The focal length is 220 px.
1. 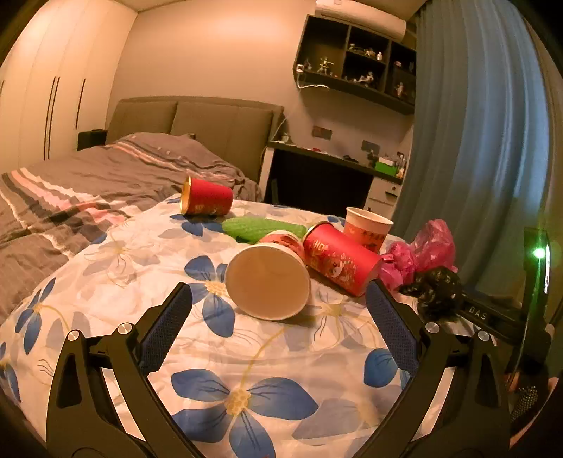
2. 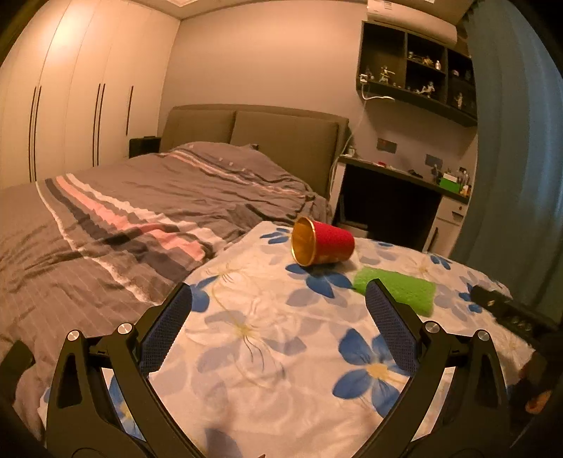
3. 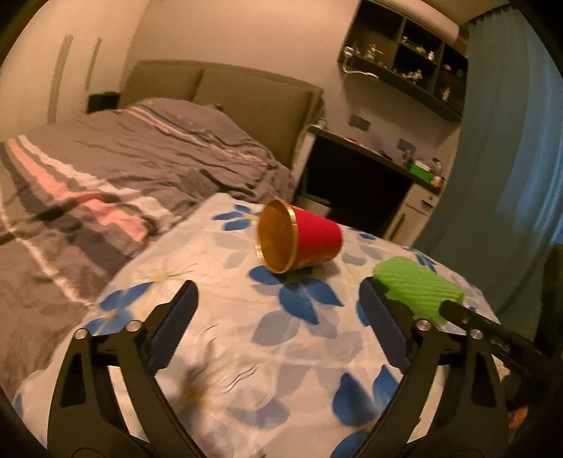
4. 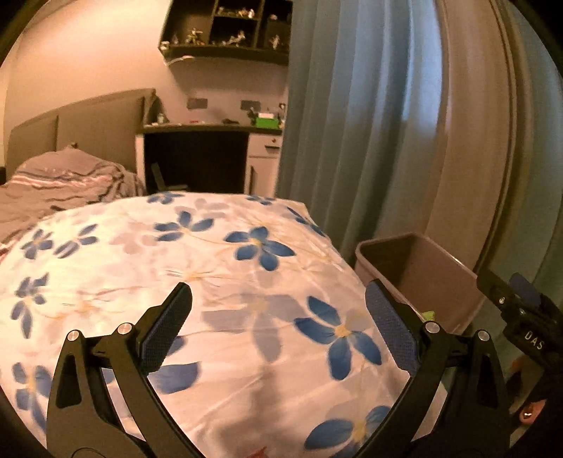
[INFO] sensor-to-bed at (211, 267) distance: 0.25 m.
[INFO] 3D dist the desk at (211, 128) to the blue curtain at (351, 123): 0.84 m.
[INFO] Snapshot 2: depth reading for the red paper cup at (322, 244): 0.29 m.
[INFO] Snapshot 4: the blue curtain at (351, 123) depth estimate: 0.69 m.
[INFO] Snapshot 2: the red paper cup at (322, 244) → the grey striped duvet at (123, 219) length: 0.66 m.
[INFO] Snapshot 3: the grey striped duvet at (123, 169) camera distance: 0.56 m.
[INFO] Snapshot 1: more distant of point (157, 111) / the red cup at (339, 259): Point (157, 111).
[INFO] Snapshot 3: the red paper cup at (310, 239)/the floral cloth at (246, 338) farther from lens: The red paper cup.
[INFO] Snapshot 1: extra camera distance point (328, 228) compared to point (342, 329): 0.07 m.
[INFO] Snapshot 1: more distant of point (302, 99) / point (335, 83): Point (302, 99).
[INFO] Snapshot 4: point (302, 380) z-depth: 0.15 m.
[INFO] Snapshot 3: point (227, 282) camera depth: 0.19 m.
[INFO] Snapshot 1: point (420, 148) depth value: 1.06 m.
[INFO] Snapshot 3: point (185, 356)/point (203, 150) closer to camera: Point (185, 356).
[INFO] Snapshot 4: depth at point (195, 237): 0.31 m.
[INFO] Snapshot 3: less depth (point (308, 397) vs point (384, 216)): Point (308, 397).
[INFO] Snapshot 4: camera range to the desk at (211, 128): 1.15 m.
